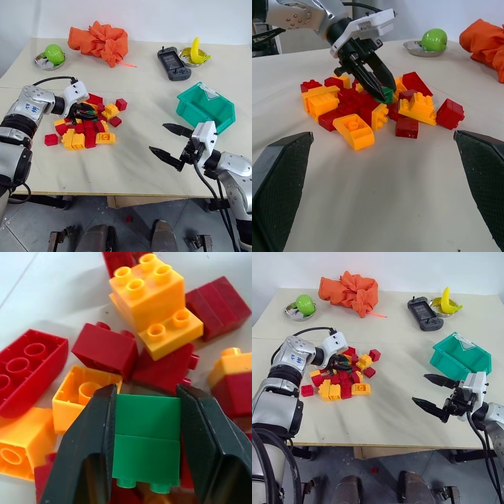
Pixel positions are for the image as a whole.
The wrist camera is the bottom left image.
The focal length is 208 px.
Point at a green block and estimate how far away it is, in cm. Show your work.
Pixel: (146, 446)
Opposite edges: (144, 481), (148, 438)
Size in pixels = √((148 - 144)² + (481 - 438)²) = 43 px
True size ≈ 1.8 cm
Depth = focal length × true size / size in pixels = 208 × 1.8 / 43 = 8.7 cm
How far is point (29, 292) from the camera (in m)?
0.19
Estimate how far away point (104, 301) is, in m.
0.16
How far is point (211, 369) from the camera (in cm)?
12.6
